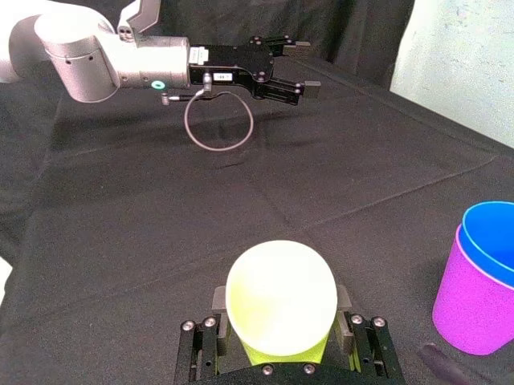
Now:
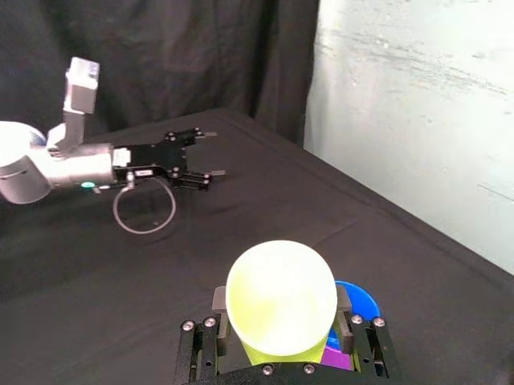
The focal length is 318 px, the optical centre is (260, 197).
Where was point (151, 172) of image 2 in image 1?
[231, 77]
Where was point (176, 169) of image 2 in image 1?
[262, 73]
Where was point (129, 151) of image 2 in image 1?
[208, 51]
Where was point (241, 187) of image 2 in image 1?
[324, 123]
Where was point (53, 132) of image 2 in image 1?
[125, 9]
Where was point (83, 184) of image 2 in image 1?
[153, 84]
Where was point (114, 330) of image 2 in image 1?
[177, 249]
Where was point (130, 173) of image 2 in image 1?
[207, 75]
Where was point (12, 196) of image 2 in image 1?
[75, 90]
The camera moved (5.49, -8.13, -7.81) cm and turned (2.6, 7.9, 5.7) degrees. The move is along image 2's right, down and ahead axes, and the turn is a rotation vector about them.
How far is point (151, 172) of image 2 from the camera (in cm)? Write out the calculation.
In image 1: (231, 77)
Lens distortion: small
With the camera's turn undone = (231, 77) rotated by (-2.6, -7.9, -5.7) degrees = (176, 96)
Parallax in y = 96 - 172 = -76 px
Pixels from centre = 96 - 197 = -101 px
Depth = (focal length * move down - pixels from centre * move ahead) / parallax = (318 * (-8.13) - (-101) * (-7.81)) / (-76) = (-2585.34 - 788.81) / (-76) = -3374.15 / (-76) = 44.4 cm
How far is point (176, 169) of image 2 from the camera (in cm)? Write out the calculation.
In image 1: (262, 73)
Lens distortion: small
With the camera's turn undone = (262, 73) rotated by (-2.6, -7.9, -5.7) degrees = (207, 91)
Parallax in y = 91 - 169 = -78 px
Pixels from centre = 91 - 197 = -106 px
Depth = (focal length * move down - pixels from centre * move ahead) / parallax = (318 * (-8.13) - (-106) * (-7.81)) / (-78) = (-2585.34 - 827.86) / (-78) = -3413.2 / (-78) = 43.8 cm
